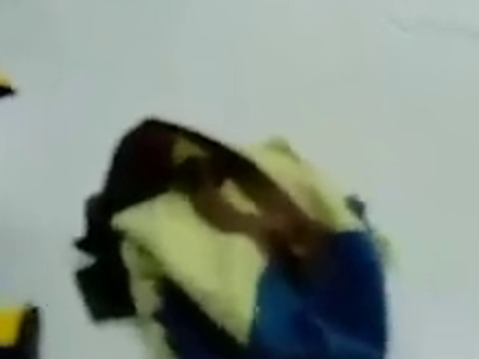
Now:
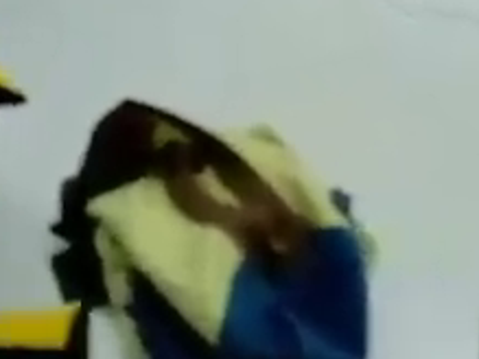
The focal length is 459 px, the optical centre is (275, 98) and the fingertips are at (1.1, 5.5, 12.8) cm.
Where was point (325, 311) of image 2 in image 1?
[347, 309]
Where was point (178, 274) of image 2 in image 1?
[208, 281]
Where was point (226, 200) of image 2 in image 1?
[247, 209]
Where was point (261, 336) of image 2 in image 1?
[288, 335]
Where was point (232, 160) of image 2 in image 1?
[251, 172]
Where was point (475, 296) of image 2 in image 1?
out of view
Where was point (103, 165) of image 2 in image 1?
[126, 182]
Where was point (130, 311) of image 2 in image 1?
[158, 319]
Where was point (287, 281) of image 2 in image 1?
[309, 283]
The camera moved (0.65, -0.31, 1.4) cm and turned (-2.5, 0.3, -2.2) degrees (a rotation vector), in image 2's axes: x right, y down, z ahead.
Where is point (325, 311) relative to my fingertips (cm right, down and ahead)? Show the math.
In image 1: (347, 309)
Lens distortion: significant, but it mostly cancels in the depth
Without the rotation = (347, 309) rotated by (2.5, -0.3, 2.2) degrees = (336, 288)
Disparity in y = 288 - 311 = -23 px
Pixels from centre = 288 - 98 = 190 px
Depth = (focal length * move down - pixels from centre * move ahead) / disparity = (459 * (-0.31) - 190 * 1.4) / (-23) = (-142.29 - 266) / (-23) = -408.29 / (-23) = 17.8 cm
Right of the camera: about 2.1 cm
Down from the camera: about 9.0 cm
Offset = (right, down, depth) - fingertips = (2.1, 9.0, 17.8) - (1.1, 5.5, 12.8) = (1.0, 3.5, 5.0) cm
Between the fingers? no
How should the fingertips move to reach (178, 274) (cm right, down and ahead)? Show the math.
In image 1: (208, 281)
Lens distortion: too large to triangulate
Depth: about 18.6 cm
Right of the camera: about -4.2 cm
Down from the camera: about 7.6 cm
Offset = (right, down, depth) - fingertips = (-4.2, 7.6, 18.6) - (1.1, 5.5, 12.8) = (-5.3, 2.1, 5.8) cm
Between the fingers? no
